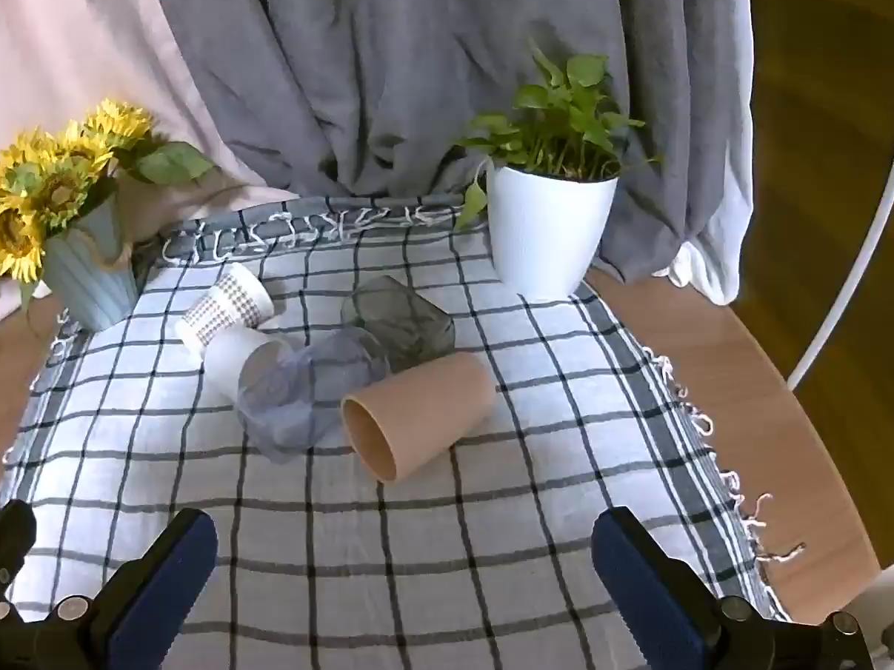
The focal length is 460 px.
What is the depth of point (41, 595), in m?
0.273
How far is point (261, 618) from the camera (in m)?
0.280
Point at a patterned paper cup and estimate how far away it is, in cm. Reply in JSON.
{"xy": [238, 300], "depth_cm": 44.0}
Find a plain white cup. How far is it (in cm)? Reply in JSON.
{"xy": [241, 354], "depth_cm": 36.7}
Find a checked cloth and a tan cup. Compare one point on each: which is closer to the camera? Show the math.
Checked cloth: pixel (435, 621), depth ≈ 27.8 cm
Tan cup: pixel (410, 417), depth ≈ 31.9 cm
Comparison: 27.8 < 31.9
Answer: checked cloth
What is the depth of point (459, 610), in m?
0.283
